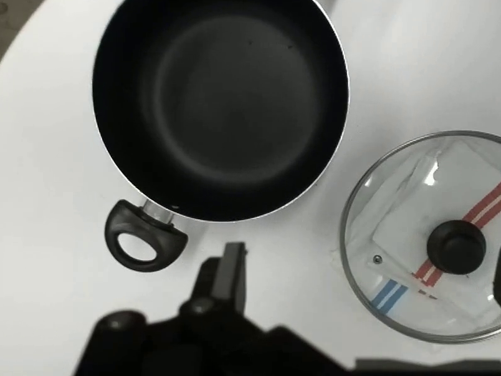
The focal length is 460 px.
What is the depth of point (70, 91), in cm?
56.2
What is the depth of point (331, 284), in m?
0.583
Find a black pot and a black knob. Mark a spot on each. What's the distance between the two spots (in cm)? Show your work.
Black pot: at (222, 75), depth ≈ 53.1 cm
Black knob: at (455, 243), depth ≈ 49.5 cm
Gap in the image plane ≈ 32.1 cm
Depth gap = 53.1 − 49.5 = 3.6 cm
Total distance = √(gap in the image plane² + depth gap²) = √(32.1² + 3.6²) = 32.3 cm
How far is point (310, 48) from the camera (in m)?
0.500
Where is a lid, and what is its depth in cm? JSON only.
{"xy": [458, 196], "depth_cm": 51.0}
